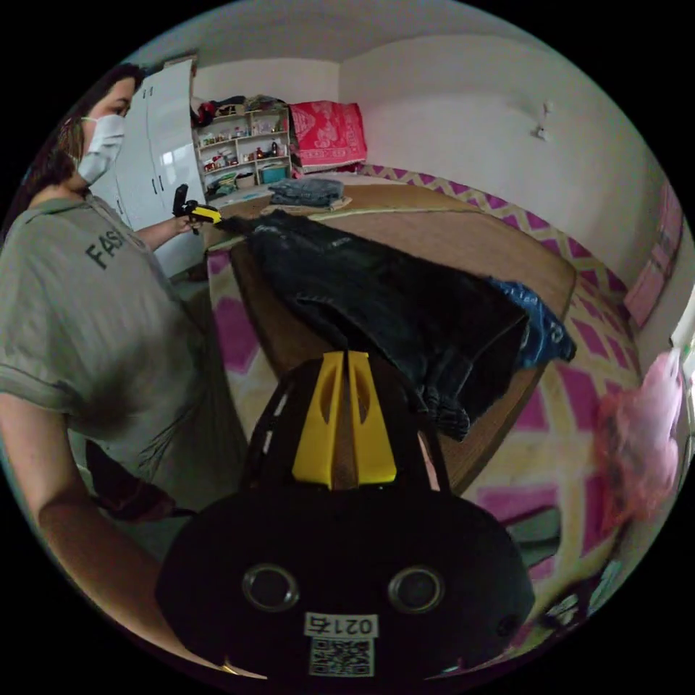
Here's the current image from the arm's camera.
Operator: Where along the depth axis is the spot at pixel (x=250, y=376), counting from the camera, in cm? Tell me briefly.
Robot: The spot at pixel (x=250, y=376) sits 38.5 cm from the camera.
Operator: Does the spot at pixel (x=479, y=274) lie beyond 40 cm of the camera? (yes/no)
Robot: Yes
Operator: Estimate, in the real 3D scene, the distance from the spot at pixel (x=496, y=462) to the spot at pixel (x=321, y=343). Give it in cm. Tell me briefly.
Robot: Straight-line distance, the spot at pixel (x=496, y=462) to the spot at pixel (x=321, y=343): 41.3 cm.
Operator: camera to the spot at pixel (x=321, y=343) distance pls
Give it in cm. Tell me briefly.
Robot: The z-distance from the camera to the spot at pixel (x=321, y=343) is 41.9 cm.
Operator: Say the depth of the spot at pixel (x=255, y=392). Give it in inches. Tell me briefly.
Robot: From the viewpoint of this photo, the spot at pixel (x=255, y=392) is 14.4 in away.
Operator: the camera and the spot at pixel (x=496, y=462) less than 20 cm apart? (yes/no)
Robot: No
